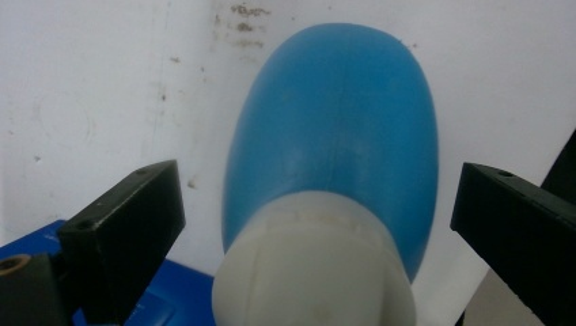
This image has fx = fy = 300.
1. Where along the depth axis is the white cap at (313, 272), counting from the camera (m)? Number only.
0.044
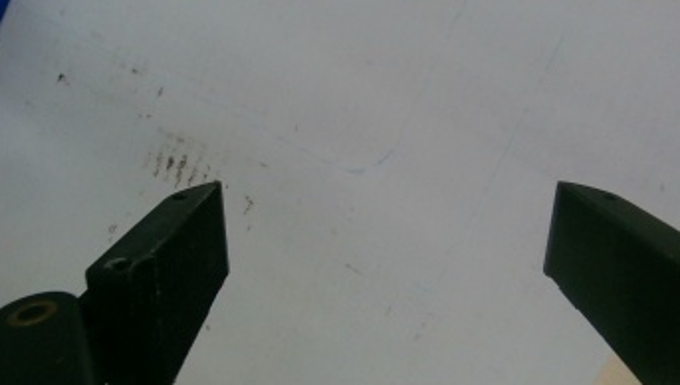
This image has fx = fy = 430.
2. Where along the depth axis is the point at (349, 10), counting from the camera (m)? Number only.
0.321
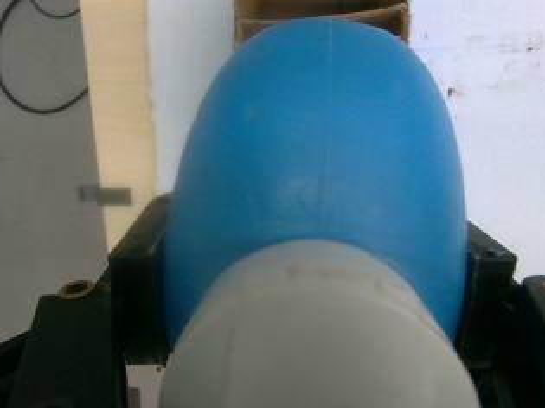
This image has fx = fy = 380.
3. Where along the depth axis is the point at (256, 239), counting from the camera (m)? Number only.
0.068
